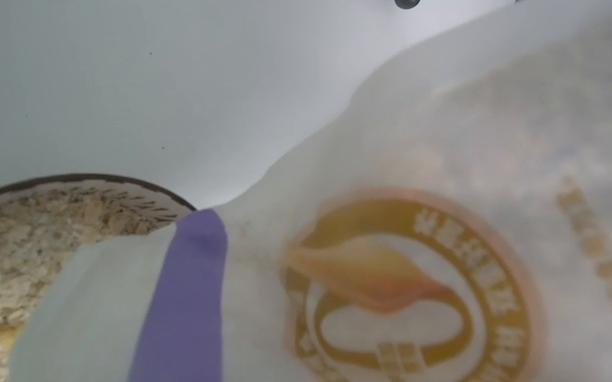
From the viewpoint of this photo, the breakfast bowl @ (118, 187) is 4.1 inches away.
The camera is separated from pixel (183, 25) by 6.2 inches.
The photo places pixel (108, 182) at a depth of 3.9 inches.
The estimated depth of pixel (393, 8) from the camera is 11.3 inches.
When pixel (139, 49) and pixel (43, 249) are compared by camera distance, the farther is pixel (139, 49).
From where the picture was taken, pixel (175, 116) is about 6.5 inches away.
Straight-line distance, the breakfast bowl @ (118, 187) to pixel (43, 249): 1.1 inches.
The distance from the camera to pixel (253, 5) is 7.2 inches.
